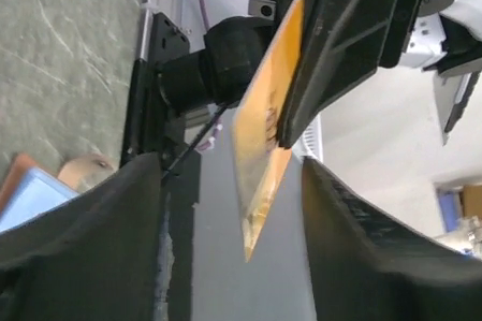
Distance from the fingertips to the orange-gold credit card at pixel 260,157: 1.1 centimeters.
